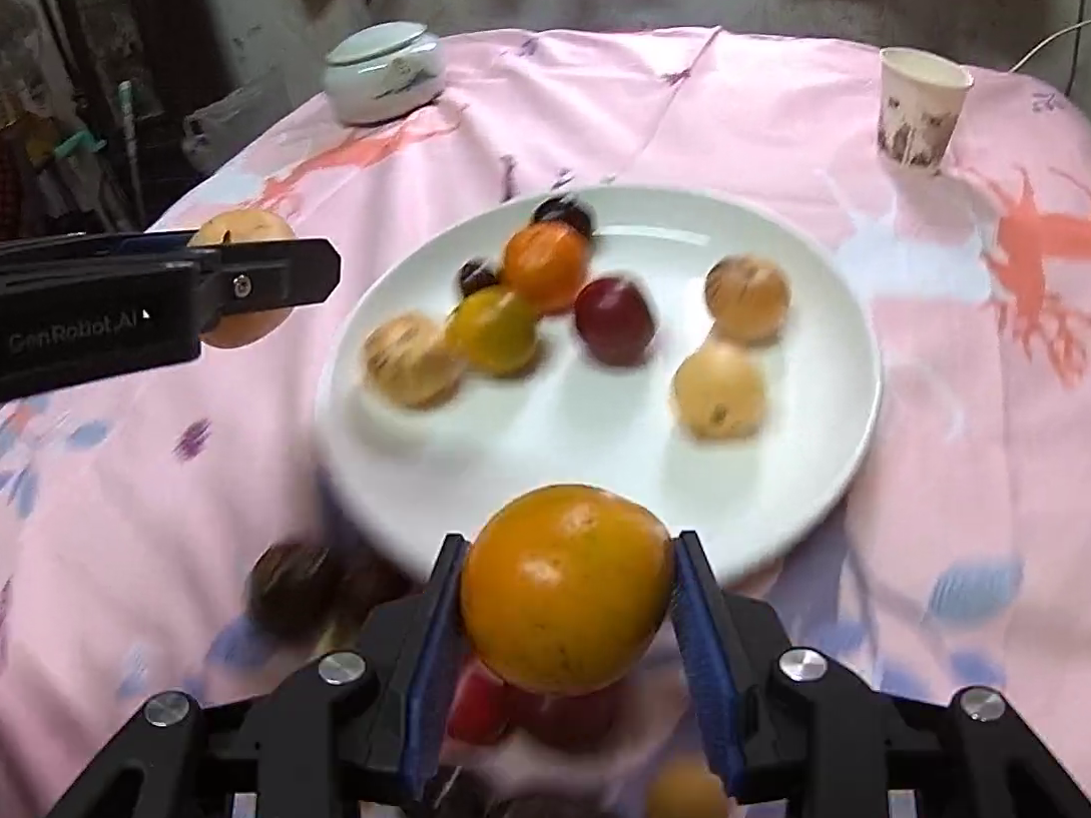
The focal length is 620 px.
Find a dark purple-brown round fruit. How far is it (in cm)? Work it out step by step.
Position in the image: (613, 316)
Edges: (593, 279), (636, 363)
Size in the image = √((636 - 593)² + (363 - 279)²) = 94 px
Actual size ≈ 4.3 cm
Distance from the camera = focal length · actual size / size in the image = 620 · 4.3 / 94 = 28.4 cm
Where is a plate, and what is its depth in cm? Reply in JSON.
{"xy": [413, 475], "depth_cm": 26.5}
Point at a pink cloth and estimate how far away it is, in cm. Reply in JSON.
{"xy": [1059, 525], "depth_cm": 19.8}
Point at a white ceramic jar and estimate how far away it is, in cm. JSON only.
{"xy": [385, 72], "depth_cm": 53.8}
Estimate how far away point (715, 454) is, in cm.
25.4
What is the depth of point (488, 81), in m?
0.59
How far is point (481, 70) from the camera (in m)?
0.63
